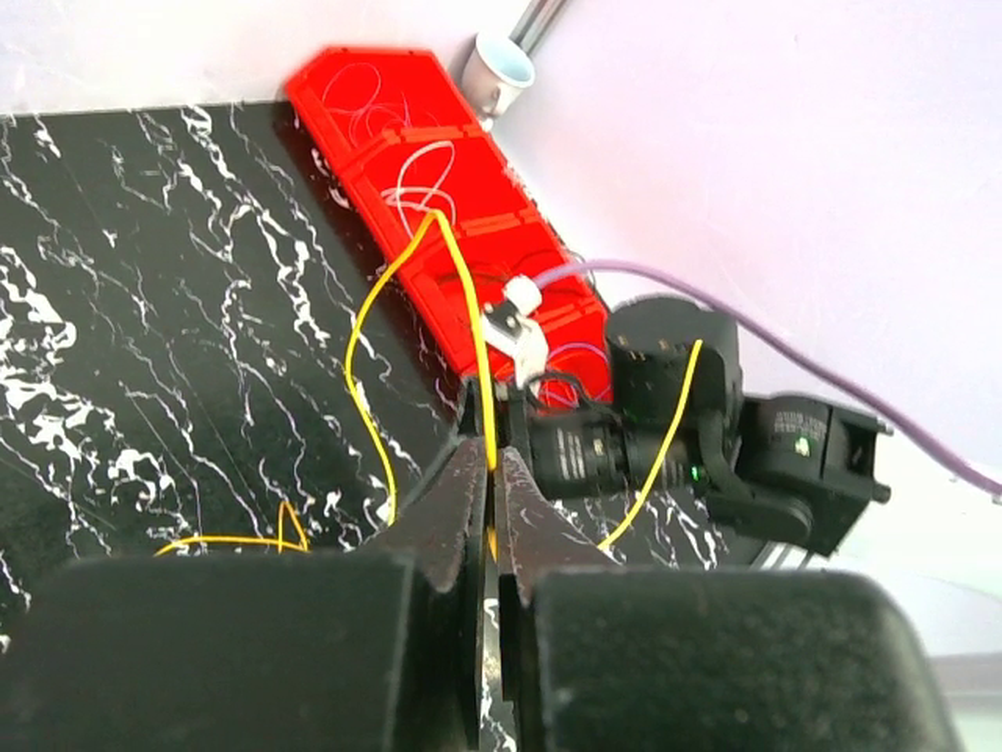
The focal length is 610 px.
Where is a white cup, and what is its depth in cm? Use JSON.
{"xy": [498, 71], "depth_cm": 74.0}
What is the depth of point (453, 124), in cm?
72.0
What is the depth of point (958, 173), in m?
0.571
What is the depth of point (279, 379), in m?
0.527
